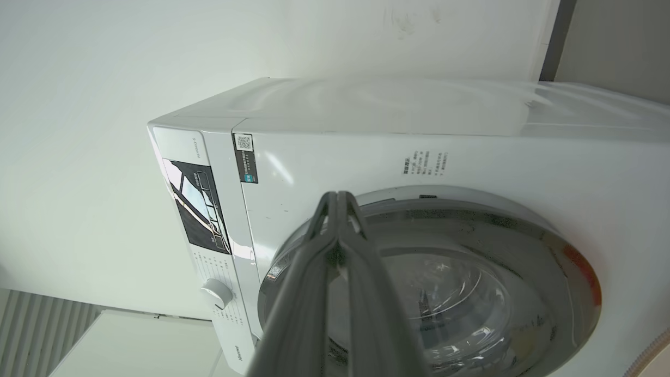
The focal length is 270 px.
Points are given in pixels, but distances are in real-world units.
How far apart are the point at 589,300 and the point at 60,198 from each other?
5.798ft

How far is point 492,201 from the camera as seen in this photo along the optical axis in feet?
1.004

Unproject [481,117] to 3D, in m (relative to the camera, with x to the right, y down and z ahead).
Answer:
(0.198, -0.096, 0.361)

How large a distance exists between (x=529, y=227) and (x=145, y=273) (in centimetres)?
159.7

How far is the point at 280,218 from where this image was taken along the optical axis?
14.79 inches

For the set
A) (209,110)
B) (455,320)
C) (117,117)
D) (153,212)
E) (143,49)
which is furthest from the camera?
(153,212)

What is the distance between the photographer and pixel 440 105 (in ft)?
1.424

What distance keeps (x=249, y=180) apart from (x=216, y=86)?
26.67 inches

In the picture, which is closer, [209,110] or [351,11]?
[209,110]

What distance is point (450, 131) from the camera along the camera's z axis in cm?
30.7

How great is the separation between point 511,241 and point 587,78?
0.637m

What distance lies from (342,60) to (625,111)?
0.651 m

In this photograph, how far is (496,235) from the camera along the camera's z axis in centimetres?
29.7

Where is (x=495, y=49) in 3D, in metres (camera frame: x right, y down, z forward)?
(0.454, -0.392, 0.743)

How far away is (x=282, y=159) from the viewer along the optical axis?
1.083ft

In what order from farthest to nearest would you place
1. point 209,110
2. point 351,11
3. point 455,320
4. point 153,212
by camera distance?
point 153,212 → point 351,11 → point 455,320 → point 209,110

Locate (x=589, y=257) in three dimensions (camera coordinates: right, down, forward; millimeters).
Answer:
(349, 96, 358)

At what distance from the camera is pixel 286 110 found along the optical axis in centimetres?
40.8

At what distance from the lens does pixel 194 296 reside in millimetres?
1356

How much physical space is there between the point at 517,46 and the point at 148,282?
1.816 metres

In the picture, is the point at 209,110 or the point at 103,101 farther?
the point at 103,101

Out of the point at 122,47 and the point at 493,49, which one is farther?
the point at 122,47

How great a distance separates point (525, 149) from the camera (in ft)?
0.965
